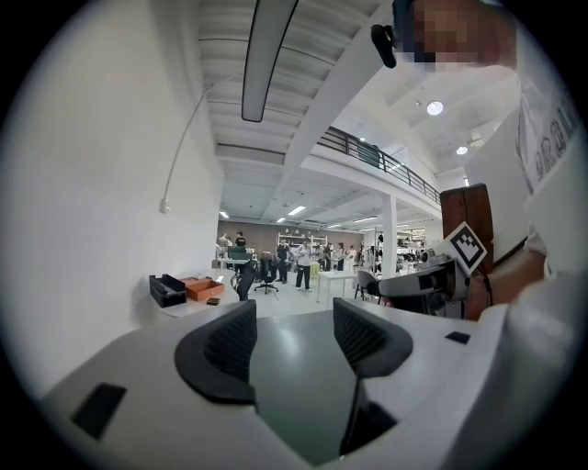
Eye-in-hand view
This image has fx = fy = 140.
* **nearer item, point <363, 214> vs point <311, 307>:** Point <311, 307>.
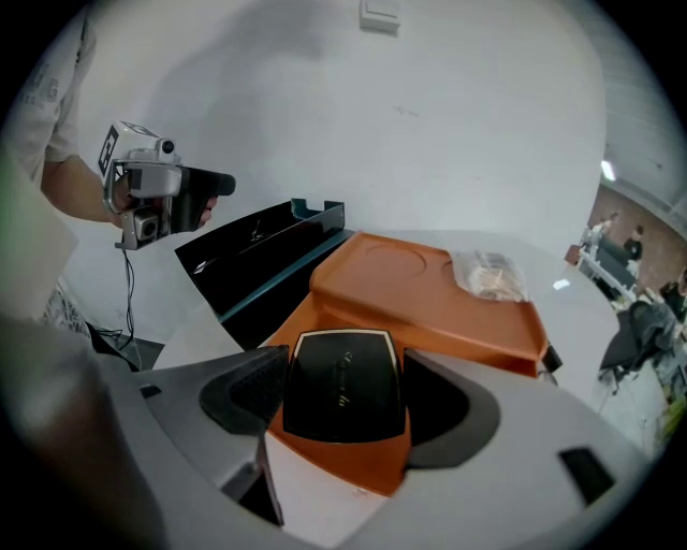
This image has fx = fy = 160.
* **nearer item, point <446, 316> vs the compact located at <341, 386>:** The compact located at <341, 386>.
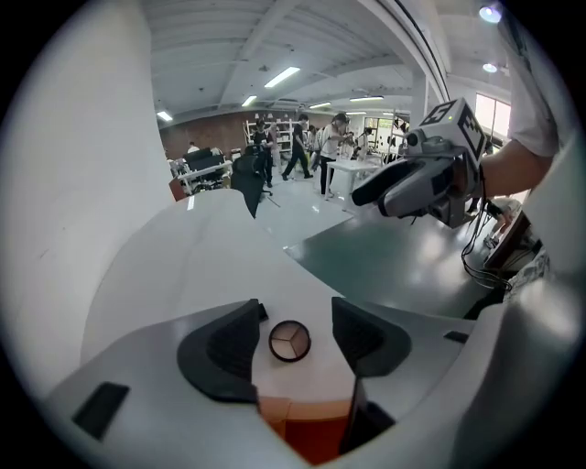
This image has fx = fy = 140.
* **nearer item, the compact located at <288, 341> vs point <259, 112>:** The compact located at <288, 341>.
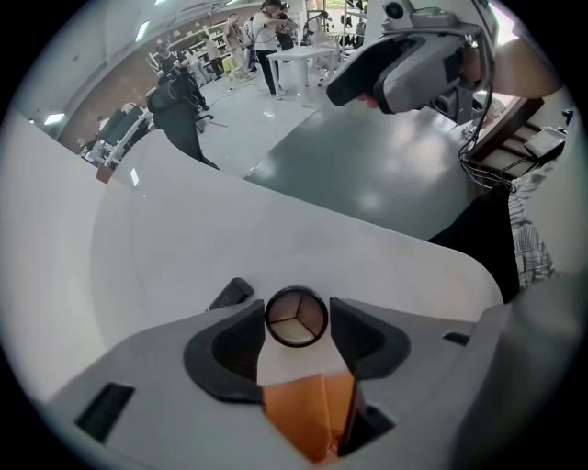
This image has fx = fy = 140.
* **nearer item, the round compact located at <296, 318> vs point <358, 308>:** Point <358, 308>.
